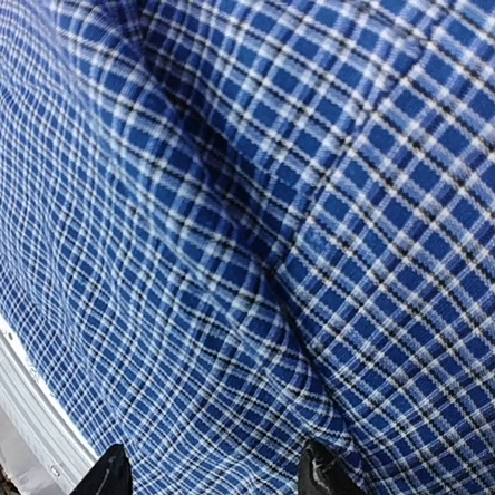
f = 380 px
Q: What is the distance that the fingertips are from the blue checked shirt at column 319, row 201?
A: Around 71 mm
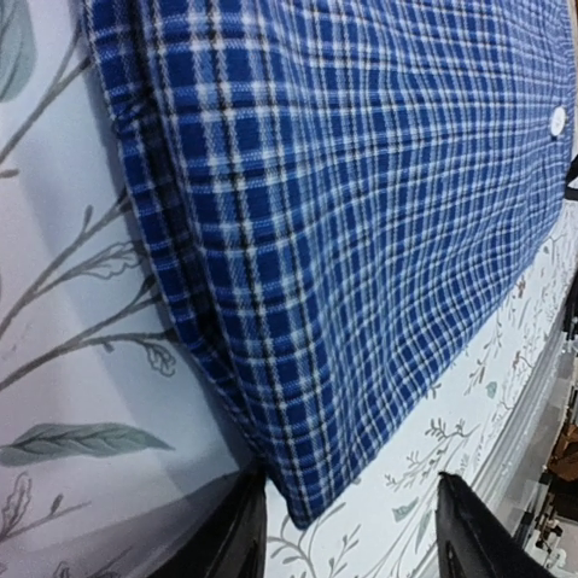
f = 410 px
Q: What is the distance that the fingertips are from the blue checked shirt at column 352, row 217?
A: Around 66 mm
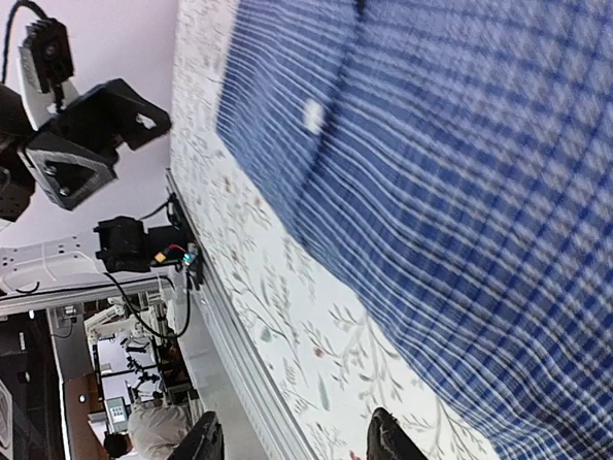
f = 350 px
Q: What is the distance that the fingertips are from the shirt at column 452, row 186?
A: Around 82 mm
